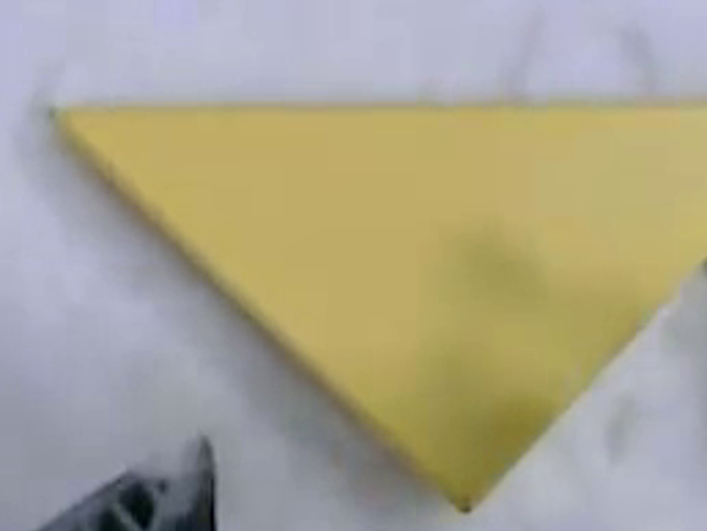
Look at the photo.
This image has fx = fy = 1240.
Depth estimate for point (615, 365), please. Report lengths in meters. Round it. roughly 0.14 meters
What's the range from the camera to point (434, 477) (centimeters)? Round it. roughly 13 centimeters
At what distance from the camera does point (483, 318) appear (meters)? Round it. roughly 0.13 meters
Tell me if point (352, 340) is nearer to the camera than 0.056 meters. no
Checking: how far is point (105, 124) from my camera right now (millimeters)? roughly 131 millimeters
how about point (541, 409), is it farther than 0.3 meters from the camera no
